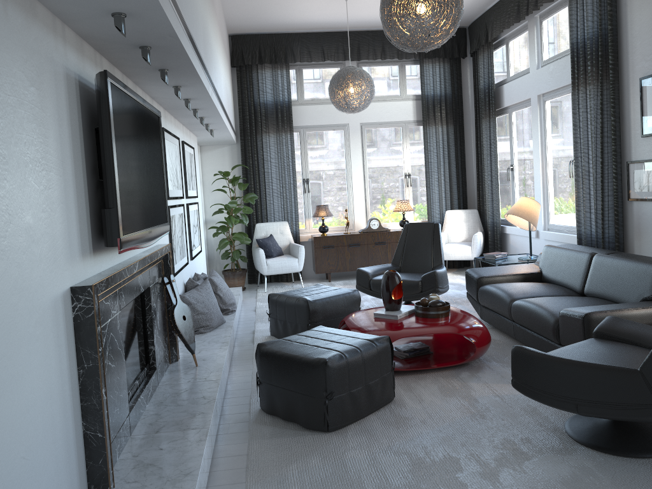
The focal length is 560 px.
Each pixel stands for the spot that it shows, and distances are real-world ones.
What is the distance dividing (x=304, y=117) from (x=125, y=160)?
5.36 meters

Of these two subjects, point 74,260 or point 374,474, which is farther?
point 374,474

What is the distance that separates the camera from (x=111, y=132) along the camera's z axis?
223 cm

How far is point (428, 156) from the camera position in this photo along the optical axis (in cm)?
774

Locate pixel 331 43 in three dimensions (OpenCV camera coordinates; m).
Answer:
(0.07, -2.36, 7.47)

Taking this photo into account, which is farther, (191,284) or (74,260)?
(191,284)

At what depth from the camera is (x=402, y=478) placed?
2.32 m

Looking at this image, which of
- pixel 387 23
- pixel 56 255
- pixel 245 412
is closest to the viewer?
pixel 56 255

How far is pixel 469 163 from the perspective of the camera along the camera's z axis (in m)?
7.93

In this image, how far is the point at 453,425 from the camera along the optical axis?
279cm

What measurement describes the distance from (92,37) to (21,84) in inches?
28.3

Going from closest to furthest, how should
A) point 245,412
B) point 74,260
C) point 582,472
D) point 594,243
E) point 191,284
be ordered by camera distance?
point 74,260, point 582,472, point 245,412, point 191,284, point 594,243

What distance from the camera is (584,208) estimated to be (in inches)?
202

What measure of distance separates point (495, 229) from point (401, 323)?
393 centimetres

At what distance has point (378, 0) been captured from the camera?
641cm

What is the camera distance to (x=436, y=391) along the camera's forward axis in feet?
10.7

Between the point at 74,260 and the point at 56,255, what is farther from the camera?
the point at 74,260

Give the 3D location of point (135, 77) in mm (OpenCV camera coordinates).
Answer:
(-1059, -799, 3135)

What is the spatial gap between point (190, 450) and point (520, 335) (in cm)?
252

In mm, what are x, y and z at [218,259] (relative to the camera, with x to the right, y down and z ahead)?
(-1456, 507, 7611)

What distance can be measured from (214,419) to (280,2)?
192 inches

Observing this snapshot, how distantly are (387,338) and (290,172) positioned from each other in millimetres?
4695

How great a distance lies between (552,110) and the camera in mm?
5952
